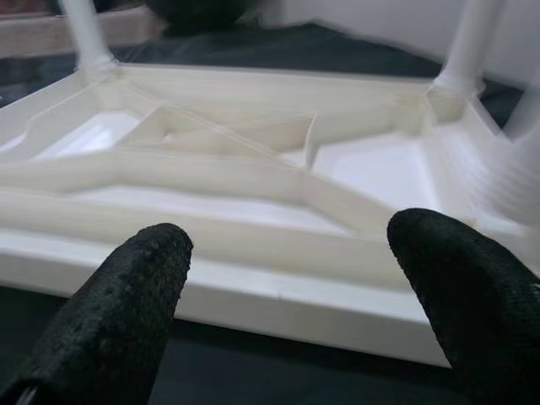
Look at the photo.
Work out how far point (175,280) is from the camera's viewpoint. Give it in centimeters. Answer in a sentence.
In this image, the depth of point (175,280) is roughly 8.7 centimeters.

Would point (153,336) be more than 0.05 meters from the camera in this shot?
yes

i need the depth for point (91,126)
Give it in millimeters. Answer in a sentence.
Measured from the camera, point (91,126) is 339 millimeters away.

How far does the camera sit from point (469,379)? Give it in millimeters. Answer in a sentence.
Along the camera's viewing axis, point (469,379) is 67 millimeters out.

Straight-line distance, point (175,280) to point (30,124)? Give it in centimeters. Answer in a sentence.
The distance of point (175,280) from point (30,124) is about 28.4 centimeters.

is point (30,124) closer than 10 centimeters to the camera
no

